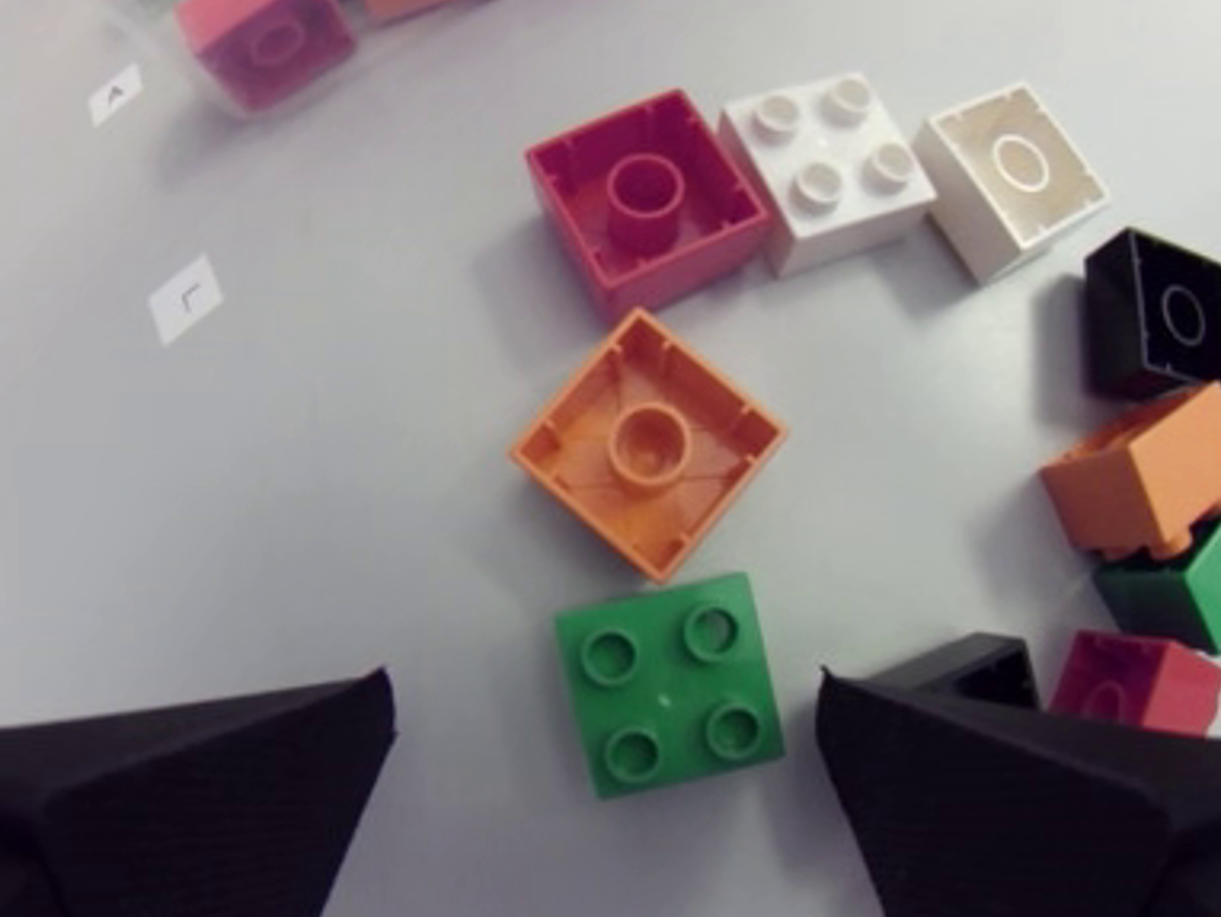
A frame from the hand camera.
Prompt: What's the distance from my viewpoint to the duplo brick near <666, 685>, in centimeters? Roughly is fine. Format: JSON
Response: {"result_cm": 11}

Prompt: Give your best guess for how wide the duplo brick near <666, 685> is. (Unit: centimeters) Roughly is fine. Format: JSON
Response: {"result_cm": 3}

